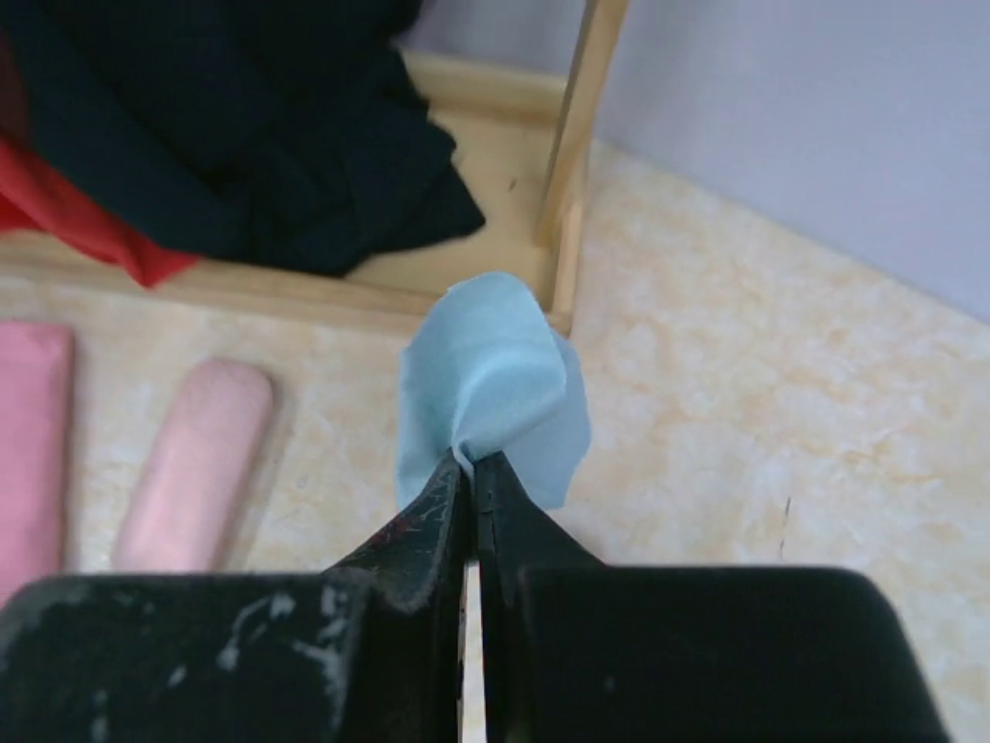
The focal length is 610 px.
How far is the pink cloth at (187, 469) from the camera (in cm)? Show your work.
Real span ≈ 6.1 cm
Edge pixels: (150, 456), (242, 489)
Span in pixels = √((242 - 150)² + (489 - 456)²) = 98 px
Distance = focal length · real span / span in pixels = 610 · 6.1 / 98 = 38.0 cm
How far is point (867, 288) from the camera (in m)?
0.524
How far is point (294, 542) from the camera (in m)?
0.413
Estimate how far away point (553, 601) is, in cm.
3.4
